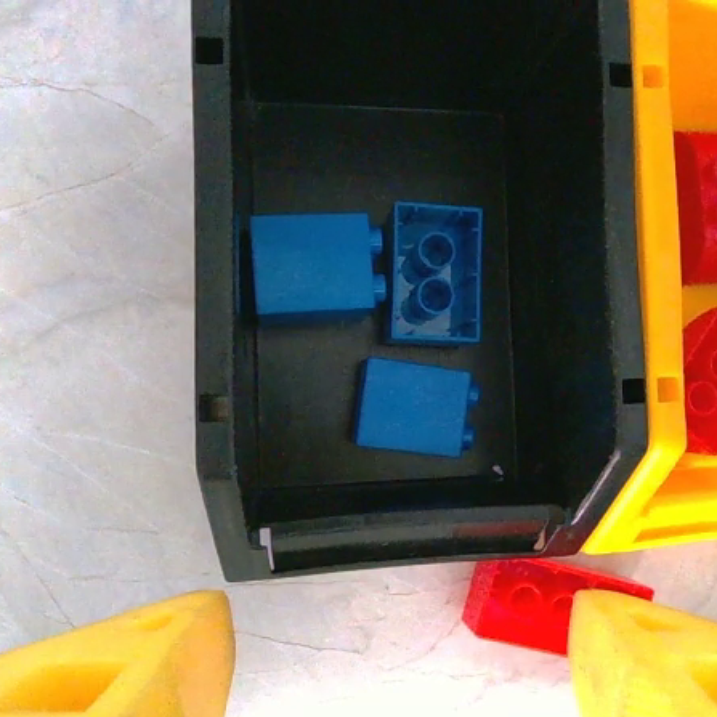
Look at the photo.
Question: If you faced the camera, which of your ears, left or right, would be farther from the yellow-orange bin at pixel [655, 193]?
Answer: right

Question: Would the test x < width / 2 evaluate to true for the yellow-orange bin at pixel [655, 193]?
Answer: no

